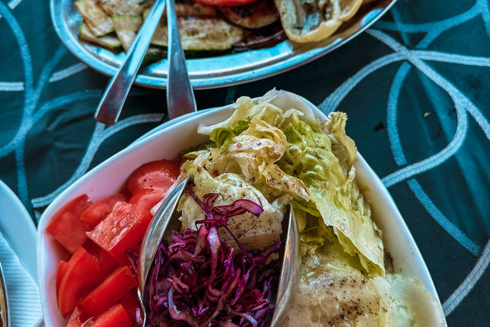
The distance between the lens and the red tomato piece @ (78, 280) is 25.5 cm.
